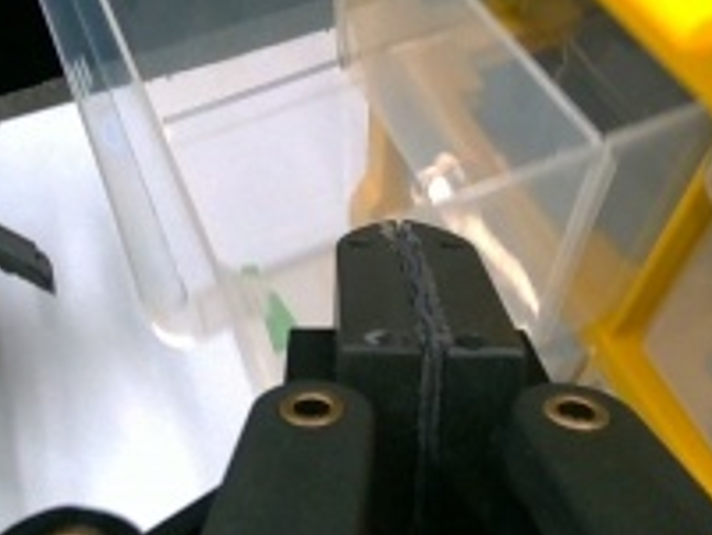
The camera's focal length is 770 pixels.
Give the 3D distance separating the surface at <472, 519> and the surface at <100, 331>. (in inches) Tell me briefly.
Taking depth into account, the surface at <472, 519> and the surface at <100, 331> are 15.2 inches apart.

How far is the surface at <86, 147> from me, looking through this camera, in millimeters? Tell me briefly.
In camera coordinates, the surface at <86, 147> has a depth of 502 millimeters.

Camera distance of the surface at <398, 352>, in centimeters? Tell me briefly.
In camera coordinates, the surface at <398, 352> has a depth of 8.2 centimeters.

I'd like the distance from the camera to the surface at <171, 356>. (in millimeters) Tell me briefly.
Along the camera's viewing axis, the surface at <171, 356> is 430 millimeters out.

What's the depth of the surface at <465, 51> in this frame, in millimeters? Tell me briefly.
Looking through the camera, the surface at <465, 51> is about 163 millimeters away.

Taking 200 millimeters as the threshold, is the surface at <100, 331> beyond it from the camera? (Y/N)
Y

